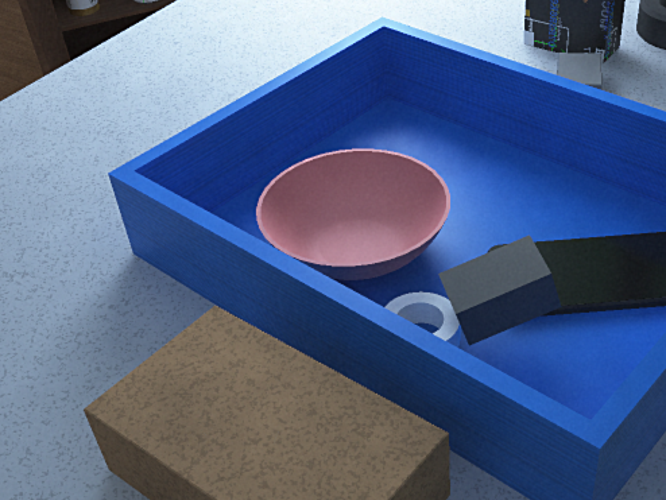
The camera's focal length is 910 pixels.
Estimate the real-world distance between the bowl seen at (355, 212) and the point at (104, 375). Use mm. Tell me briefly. About 226mm.
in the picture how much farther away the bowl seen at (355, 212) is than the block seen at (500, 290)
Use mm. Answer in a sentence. The bowl seen at (355, 212) sits 163mm further back.
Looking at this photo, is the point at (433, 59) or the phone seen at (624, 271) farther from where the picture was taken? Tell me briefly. Farther: the point at (433, 59)
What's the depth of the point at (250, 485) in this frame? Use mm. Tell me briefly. Around 465mm.
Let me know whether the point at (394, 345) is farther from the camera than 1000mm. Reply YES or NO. NO
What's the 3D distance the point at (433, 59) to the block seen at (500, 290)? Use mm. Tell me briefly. Straight line: 301mm.
